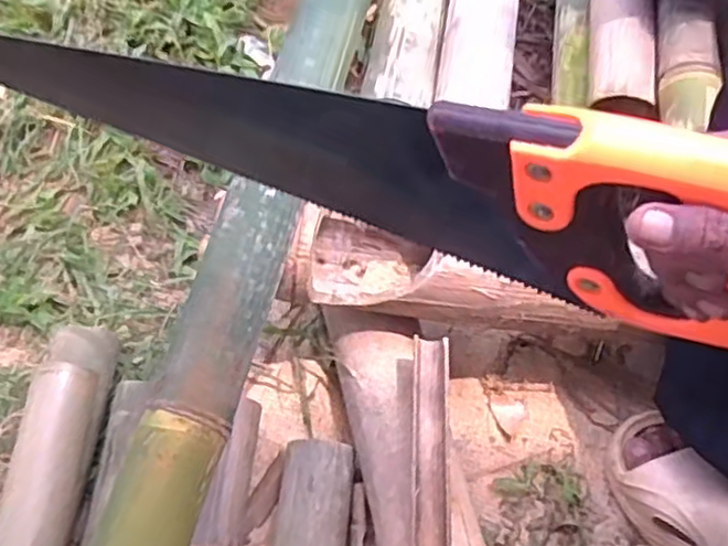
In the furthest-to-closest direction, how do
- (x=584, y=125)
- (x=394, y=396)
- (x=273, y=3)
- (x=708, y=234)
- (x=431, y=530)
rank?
1. (x=273, y=3)
2. (x=394, y=396)
3. (x=431, y=530)
4. (x=584, y=125)
5. (x=708, y=234)

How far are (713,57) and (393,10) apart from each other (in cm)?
34.0

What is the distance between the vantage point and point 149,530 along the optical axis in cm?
45.7

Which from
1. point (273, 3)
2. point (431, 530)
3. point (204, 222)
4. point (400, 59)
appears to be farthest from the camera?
point (273, 3)

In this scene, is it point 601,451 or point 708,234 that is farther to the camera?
point 601,451

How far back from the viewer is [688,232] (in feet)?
0.892

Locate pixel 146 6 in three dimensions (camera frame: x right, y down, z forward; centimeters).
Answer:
(-27.9, -34.3, 94.9)

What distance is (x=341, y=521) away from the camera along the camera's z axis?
2.021 ft

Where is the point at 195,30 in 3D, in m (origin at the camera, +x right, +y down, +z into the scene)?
(-0.208, -0.301, 0.914)

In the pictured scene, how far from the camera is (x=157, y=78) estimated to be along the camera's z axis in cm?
39.0

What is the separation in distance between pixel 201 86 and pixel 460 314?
12.67 inches

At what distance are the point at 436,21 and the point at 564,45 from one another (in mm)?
146

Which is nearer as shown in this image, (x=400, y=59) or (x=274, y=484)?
(x=274, y=484)

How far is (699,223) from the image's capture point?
272 millimetres

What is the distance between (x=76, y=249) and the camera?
800 millimetres

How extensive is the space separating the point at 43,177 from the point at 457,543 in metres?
0.633

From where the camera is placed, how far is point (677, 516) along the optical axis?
0.578 m

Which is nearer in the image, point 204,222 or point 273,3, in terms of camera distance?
point 204,222

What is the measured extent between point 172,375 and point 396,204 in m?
0.205

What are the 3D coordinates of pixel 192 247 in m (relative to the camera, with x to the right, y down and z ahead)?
(-0.187, -0.028, 0.809)

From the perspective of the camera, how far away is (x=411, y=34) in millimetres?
780

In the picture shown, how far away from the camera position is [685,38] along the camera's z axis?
0.656 meters

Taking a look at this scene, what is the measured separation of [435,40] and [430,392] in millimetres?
397
